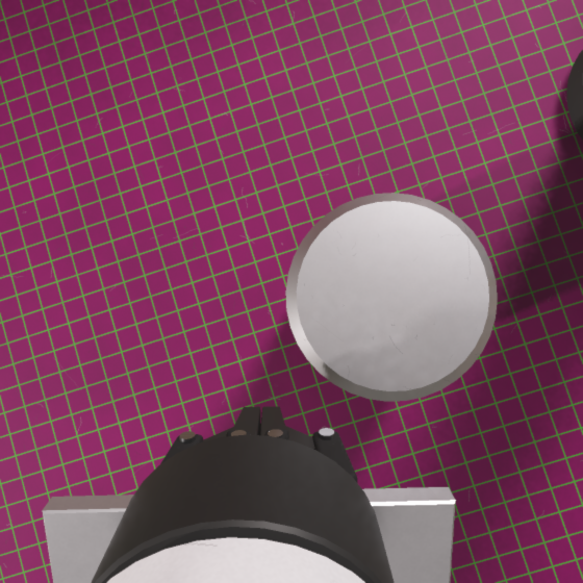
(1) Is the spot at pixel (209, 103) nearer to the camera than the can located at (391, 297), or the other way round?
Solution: The can located at (391, 297).
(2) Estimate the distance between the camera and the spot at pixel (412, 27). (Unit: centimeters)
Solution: ~28.7 cm.
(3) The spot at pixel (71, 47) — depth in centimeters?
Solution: ~30.1 cm.
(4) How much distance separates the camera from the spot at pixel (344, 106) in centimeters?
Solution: ~28.7 cm.
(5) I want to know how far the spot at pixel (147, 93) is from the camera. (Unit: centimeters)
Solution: ~29.6 cm.
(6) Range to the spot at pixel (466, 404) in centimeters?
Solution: ~27.1 cm.
